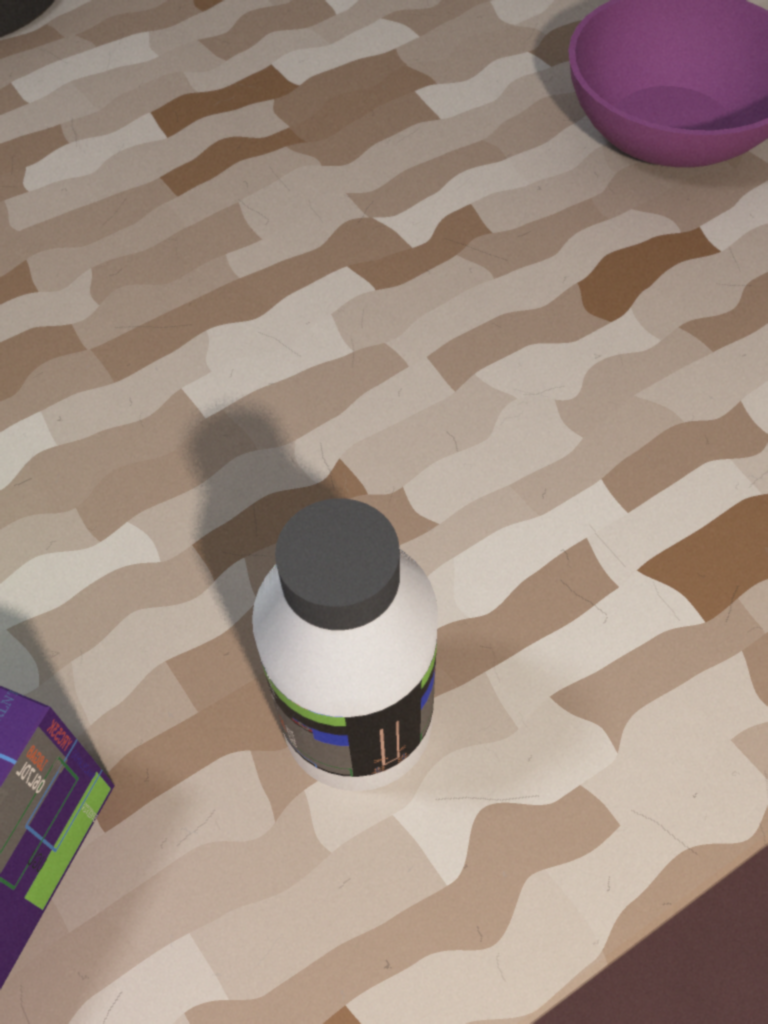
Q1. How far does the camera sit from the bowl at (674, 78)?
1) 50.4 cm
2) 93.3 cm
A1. 1

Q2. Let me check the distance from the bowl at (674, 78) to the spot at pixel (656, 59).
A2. 1.3 cm

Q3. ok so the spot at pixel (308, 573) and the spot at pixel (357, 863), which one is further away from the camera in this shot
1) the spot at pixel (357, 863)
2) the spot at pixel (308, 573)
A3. 1

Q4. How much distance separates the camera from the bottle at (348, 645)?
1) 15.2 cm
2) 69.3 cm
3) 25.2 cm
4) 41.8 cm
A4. 3

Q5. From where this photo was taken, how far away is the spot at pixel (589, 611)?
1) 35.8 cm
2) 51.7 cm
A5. 1

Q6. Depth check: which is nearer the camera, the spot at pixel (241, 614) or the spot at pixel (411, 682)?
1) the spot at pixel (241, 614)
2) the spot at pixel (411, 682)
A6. 2

